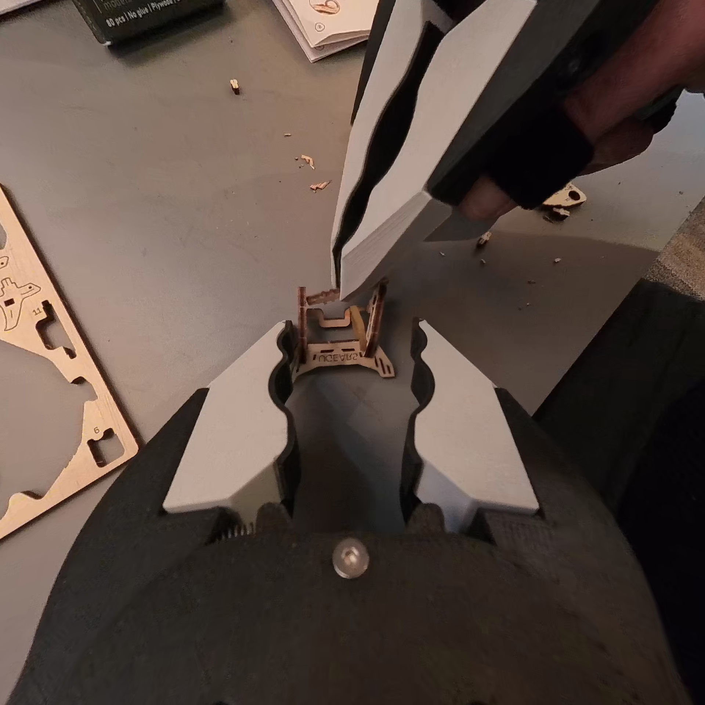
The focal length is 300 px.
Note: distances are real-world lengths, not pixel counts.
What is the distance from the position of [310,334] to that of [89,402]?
0.336 ft

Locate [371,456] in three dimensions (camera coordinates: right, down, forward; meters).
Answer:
(0.009, 0.050, 0.142)

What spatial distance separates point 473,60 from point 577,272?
0.506 feet

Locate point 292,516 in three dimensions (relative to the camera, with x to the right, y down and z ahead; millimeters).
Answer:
(-26, 73, 131)

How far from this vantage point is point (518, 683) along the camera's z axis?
0.123 feet

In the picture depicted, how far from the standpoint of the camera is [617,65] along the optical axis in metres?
0.072

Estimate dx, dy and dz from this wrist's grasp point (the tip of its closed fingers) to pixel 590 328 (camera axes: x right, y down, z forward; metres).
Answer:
(0.138, 0.001, 0.020)

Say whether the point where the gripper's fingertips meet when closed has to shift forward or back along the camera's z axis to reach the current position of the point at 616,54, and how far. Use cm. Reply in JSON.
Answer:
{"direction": "back", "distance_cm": 8.0}

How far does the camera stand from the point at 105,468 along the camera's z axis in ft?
0.409

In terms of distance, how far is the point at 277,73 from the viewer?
0.198 metres

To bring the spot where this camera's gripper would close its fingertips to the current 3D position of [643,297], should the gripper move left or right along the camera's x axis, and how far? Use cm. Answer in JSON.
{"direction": "right", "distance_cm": 18.3}

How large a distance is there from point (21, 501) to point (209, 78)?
9.86 inches

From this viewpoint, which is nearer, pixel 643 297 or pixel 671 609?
pixel 671 609

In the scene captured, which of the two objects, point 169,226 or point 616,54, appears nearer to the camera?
point 616,54

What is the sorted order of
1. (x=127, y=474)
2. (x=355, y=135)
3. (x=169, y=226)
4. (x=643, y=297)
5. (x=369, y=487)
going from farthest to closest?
(x=643, y=297)
(x=169, y=226)
(x=369, y=487)
(x=355, y=135)
(x=127, y=474)

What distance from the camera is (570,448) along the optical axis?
15.2cm

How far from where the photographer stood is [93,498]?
0.125 metres

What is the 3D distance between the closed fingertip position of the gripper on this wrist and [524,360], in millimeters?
97

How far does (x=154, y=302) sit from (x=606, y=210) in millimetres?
282

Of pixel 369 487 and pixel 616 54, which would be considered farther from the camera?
pixel 369 487

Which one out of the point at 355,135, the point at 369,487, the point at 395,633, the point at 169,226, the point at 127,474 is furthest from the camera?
the point at 169,226

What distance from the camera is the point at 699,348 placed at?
176mm

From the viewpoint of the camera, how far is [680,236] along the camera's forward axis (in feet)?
3.533

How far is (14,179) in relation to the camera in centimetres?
15.8

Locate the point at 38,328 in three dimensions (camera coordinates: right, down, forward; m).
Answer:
(-0.147, -0.011, 0.139)

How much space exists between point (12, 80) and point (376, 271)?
0.822ft

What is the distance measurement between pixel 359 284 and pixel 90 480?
0.140m
